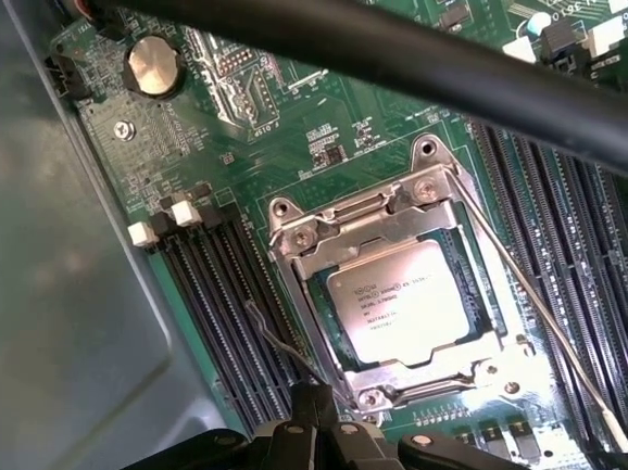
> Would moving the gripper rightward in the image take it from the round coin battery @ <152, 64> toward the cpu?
Yes
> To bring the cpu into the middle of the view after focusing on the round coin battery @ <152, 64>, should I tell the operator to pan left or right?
Right
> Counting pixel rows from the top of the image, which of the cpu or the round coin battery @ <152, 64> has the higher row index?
The cpu
